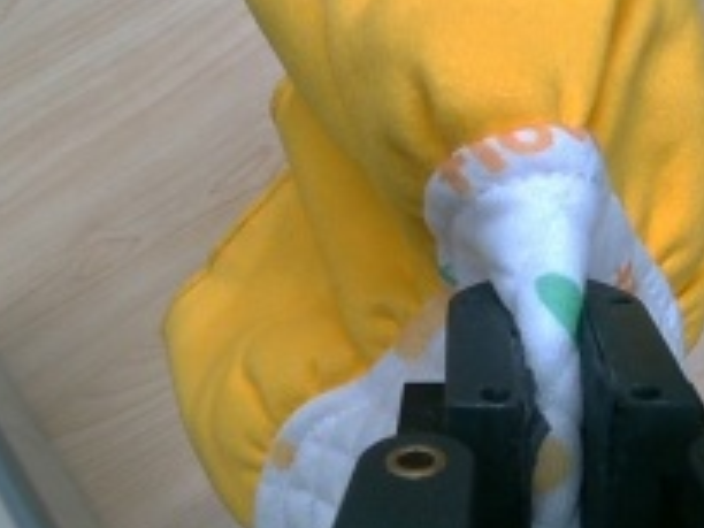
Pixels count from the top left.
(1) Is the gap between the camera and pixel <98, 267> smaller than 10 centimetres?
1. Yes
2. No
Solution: 2.
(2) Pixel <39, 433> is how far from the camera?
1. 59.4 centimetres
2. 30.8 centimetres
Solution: 2.
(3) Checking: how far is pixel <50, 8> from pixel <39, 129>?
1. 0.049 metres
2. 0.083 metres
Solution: 2.
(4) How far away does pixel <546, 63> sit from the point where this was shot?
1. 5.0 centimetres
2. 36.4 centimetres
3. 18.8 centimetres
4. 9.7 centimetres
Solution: 4.
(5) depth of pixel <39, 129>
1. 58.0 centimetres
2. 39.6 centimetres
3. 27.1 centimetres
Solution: 2.
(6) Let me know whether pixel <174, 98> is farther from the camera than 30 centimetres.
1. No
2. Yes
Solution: 2.
